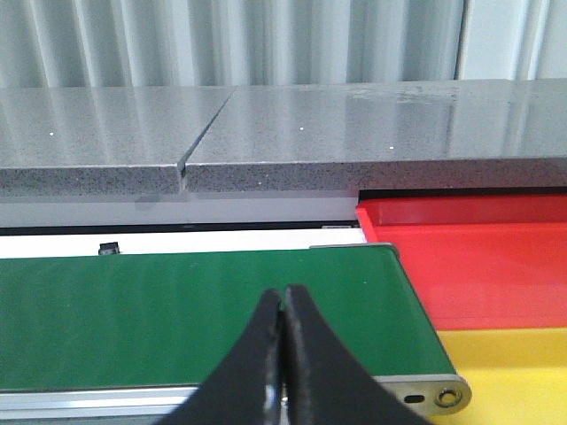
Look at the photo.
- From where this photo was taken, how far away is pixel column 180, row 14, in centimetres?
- 100.7 centimetres
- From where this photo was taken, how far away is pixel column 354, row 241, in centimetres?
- 53.6 centimetres
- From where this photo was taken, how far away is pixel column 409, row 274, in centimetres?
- 46.6 centimetres
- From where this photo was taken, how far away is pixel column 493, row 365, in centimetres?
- 34.0 centimetres
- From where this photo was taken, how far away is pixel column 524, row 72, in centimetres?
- 103.5 centimetres
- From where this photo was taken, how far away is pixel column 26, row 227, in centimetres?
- 57.7 centimetres
